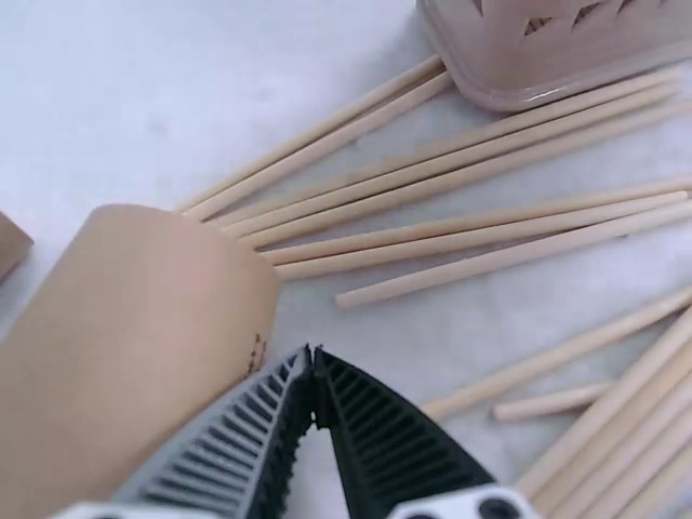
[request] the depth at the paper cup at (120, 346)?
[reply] 109 millimetres
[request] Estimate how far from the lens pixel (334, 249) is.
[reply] 175 millimetres
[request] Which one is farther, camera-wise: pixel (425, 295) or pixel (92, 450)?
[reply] pixel (425, 295)
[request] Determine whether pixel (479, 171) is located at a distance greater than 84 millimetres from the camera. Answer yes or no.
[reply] yes
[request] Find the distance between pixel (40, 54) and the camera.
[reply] 223 millimetres
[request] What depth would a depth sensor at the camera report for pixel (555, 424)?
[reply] 147 millimetres
